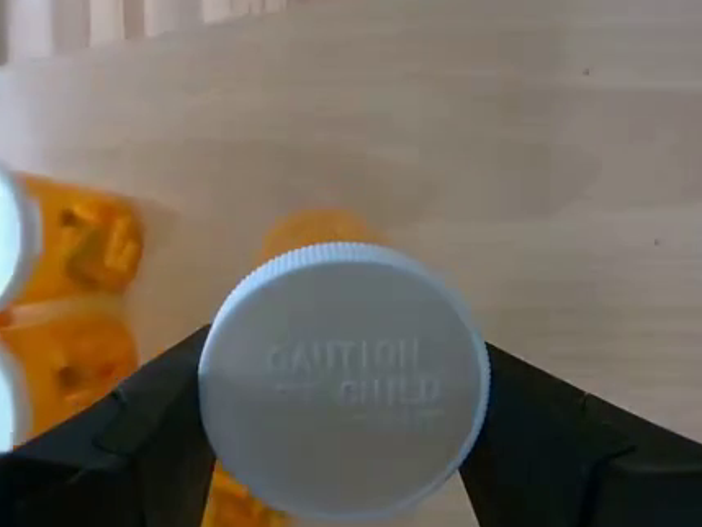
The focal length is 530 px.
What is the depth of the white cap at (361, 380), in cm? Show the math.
Real span ≈ 4.3 cm
Opposite edges: (200, 380), (488, 380)
Apparent span = 488 - 200 = 288 px
Distance from the camera = focal length * real span / apparent span = 530 * 4.3 / 288 = 7.9 cm
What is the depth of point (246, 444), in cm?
8.3
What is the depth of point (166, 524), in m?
0.07
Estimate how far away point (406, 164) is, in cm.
16.5
